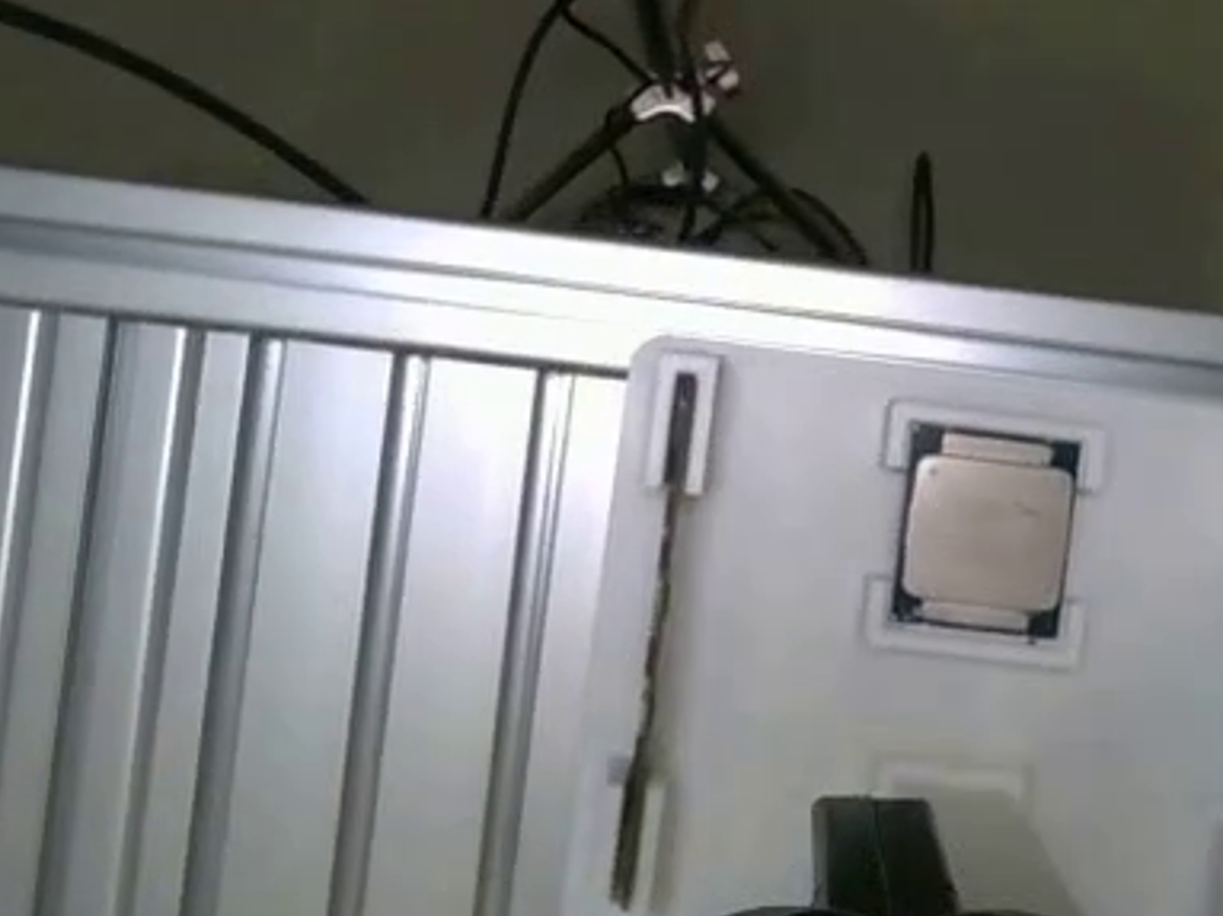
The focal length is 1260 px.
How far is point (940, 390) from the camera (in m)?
0.34
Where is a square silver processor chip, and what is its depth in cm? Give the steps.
Location: (994, 496)
Opposite edges: (974, 626), (998, 436)
Span in pixels = sqrt((998 - 974)**2 + (626 - 436)**2) = 192 px
Actual span ~ 5.0 cm
Distance from the camera = focal length * actual span / span in pixels = 1260 * 5.0 / 192 = 32.8 cm
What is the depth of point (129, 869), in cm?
33.8
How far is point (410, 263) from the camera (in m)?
0.35
